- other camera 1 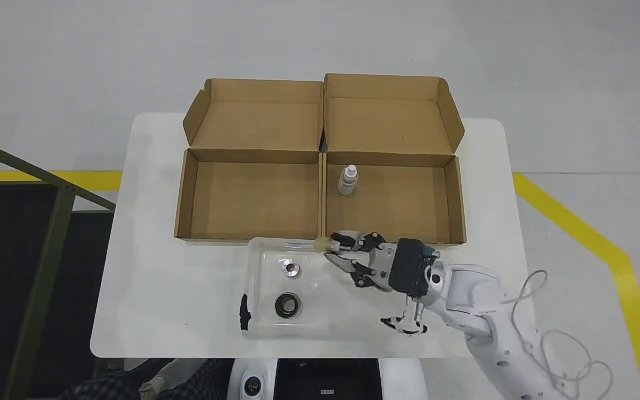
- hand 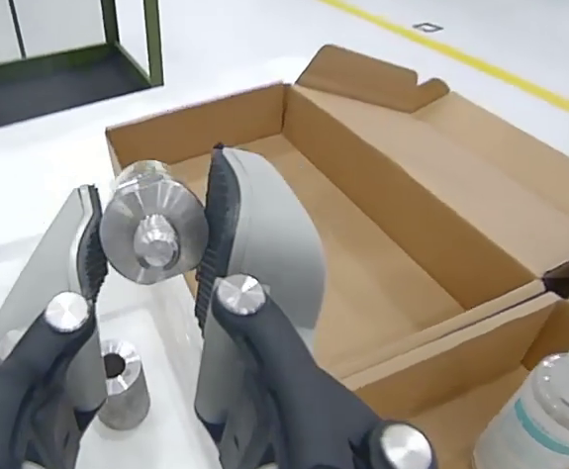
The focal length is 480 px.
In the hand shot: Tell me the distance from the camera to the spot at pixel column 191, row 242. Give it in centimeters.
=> Depth: 11.3 centimetres.
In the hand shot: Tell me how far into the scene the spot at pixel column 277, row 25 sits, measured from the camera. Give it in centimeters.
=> Estimated at 248.9 centimetres.
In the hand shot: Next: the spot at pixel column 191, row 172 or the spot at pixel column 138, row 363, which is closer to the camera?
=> The spot at pixel column 138, row 363 is nearer.
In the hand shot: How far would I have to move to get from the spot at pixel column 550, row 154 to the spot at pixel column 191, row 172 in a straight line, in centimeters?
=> Straight line: 39.8 centimetres.
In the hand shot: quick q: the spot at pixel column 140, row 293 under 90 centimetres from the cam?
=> yes
